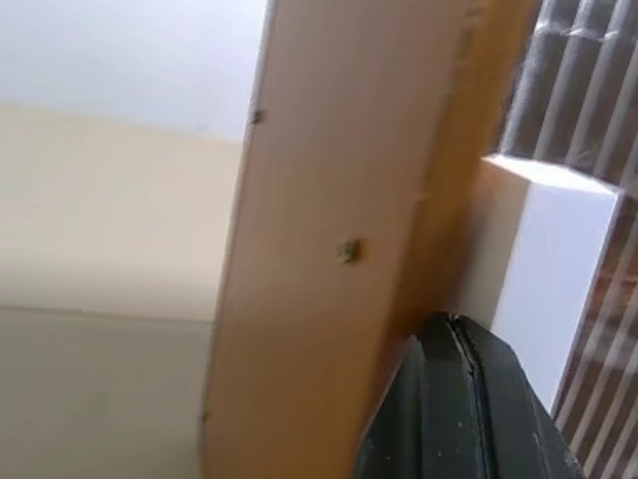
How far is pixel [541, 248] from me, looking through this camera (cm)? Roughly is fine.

roughly 10cm

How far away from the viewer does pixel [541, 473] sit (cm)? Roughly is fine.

roughly 7cm

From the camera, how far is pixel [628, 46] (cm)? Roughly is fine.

roughly 11cm

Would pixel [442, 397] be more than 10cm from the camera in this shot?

no

